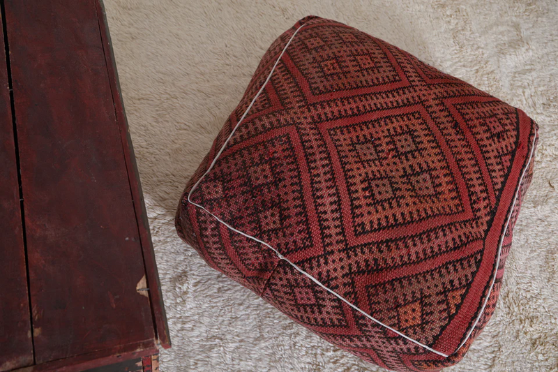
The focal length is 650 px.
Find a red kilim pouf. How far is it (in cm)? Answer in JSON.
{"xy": [363, 195], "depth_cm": 111.4}
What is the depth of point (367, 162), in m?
1.14
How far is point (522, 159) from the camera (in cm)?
122.1
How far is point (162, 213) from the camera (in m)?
1.41
